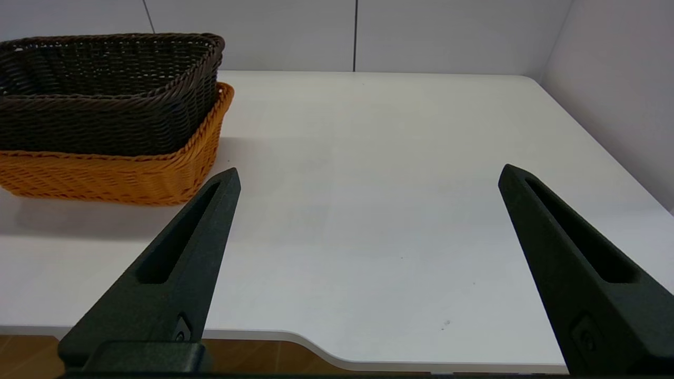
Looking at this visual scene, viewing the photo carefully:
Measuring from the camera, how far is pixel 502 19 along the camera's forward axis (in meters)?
0.628

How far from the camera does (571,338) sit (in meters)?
0.081

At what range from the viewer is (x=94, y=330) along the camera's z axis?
0.211 ft

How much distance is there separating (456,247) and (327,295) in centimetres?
13.4

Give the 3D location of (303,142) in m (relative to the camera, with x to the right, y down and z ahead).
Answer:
(-0.048, -0.070, 0.483)

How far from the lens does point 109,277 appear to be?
0.977 ft

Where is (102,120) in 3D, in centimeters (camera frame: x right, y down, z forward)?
(-22.2, -6.8, 31.8)

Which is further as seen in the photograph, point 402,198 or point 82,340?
point 402,198

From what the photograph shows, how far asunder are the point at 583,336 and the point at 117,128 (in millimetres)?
374

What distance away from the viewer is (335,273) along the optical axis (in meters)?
0.302

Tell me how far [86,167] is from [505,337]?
1.329 feet

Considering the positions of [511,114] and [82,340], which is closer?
[82,340]

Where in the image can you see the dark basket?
(105, 95)

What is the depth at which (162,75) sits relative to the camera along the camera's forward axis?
468 mm

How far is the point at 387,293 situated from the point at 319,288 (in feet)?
0.187

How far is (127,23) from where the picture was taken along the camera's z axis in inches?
25.19

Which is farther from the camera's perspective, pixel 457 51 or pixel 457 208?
pixel 457 51

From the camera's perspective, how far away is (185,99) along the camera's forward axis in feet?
1.110
